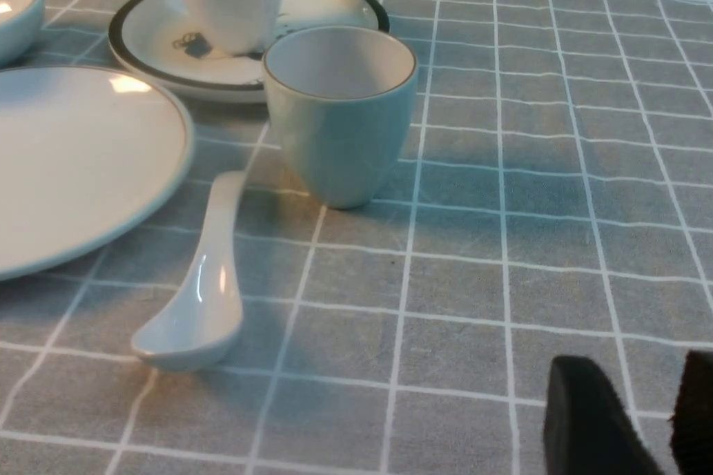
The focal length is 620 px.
Prompt: Vertically in the frame, which direction is the cup from the plate at pixel (75, 142): down or up?
Response: Up

Prompt: In this gripper camera view, is the cup narrow enough to fit between fingers that open to 100 mm? (yes/no)
Response: Yes

Prompt: The cup stays put; if you carried the plate at pixel (75, 142) there, would you move it right or left across the image?
Response: Right

